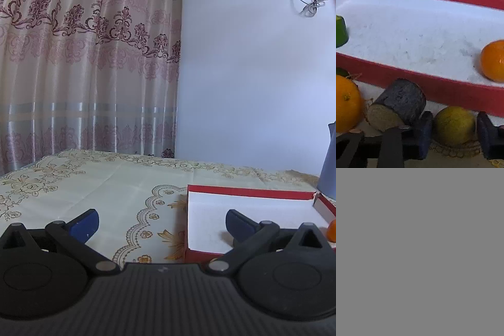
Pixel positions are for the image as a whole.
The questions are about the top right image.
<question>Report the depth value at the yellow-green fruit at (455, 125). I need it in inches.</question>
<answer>The depth is 5.3 inches.</answer>
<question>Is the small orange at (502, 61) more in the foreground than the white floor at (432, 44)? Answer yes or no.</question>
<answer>Yes.</answer>
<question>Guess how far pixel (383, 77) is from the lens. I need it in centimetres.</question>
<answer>18.9 centimetres.</answer>
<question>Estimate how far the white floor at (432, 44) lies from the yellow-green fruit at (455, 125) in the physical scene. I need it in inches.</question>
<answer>5.8 inches or so.</answer>
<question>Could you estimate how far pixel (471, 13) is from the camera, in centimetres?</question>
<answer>31.0 centimetres or so.</answer>
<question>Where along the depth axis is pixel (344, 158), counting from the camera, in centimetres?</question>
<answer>7.2 centimetres, roughly.</answer>
